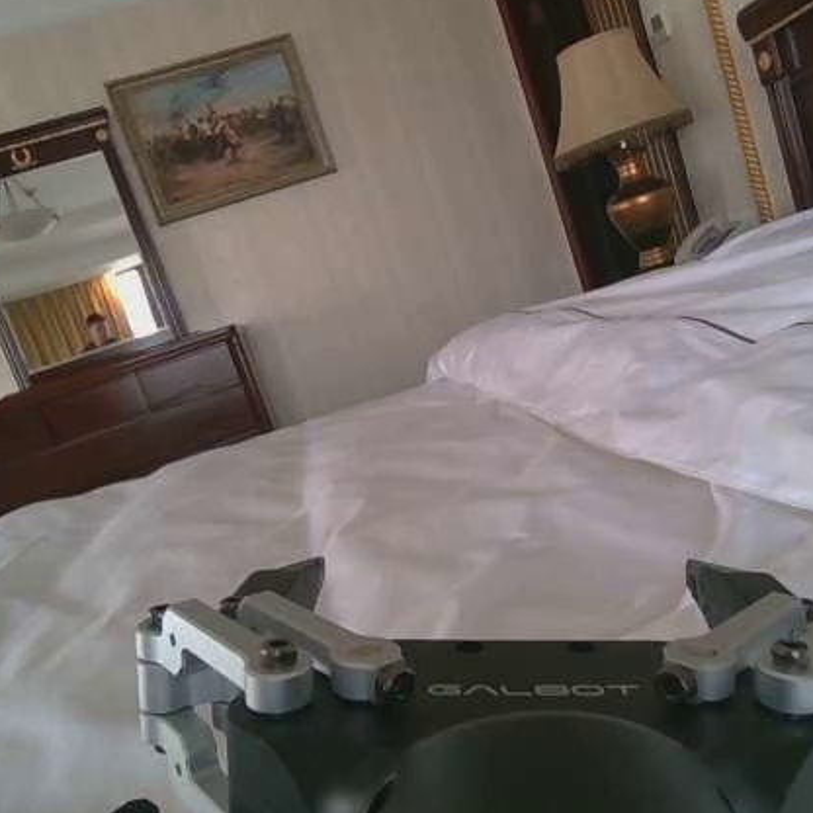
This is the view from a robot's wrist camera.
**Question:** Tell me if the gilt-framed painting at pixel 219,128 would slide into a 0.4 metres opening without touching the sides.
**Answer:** no

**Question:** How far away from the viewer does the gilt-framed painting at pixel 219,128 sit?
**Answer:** The gilt-framed painting at pixel 219,128 is at a depth of 3306 millimetres.

